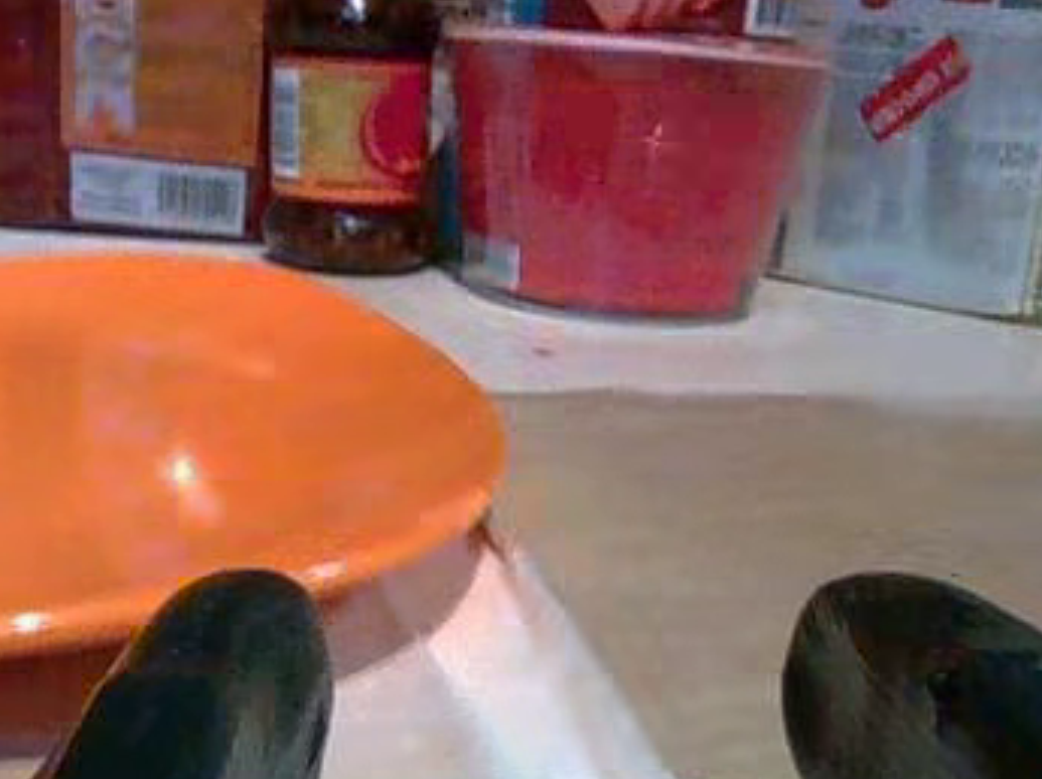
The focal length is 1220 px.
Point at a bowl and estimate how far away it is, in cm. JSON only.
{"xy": [626, 158], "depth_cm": 35.9}
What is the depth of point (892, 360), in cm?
36.0
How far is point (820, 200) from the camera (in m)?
0.46
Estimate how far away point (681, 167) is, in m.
0.36
